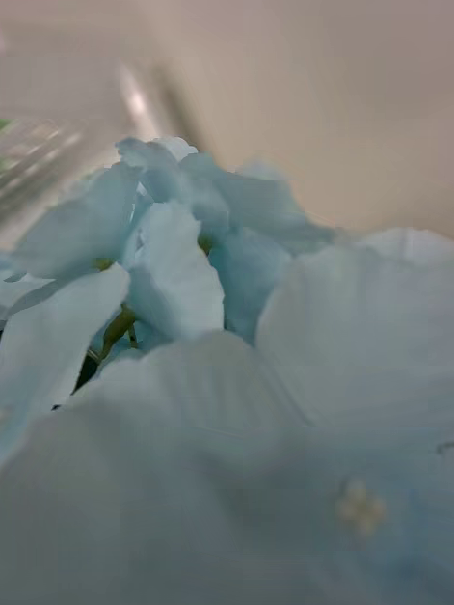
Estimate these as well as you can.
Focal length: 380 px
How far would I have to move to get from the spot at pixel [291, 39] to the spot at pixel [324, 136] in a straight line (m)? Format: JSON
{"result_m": 0.064}
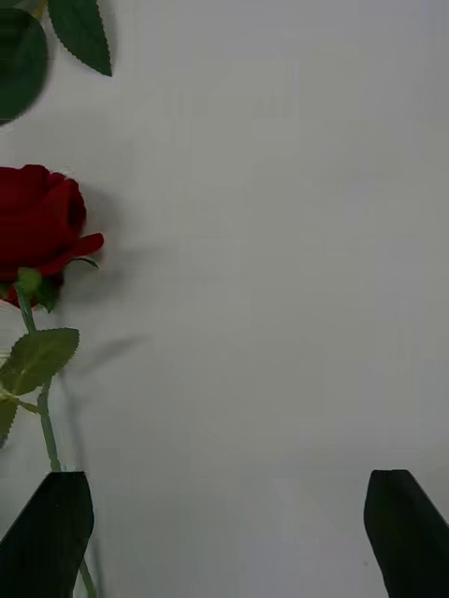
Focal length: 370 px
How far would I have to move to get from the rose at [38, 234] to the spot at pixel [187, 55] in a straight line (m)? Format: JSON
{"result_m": 0.131}
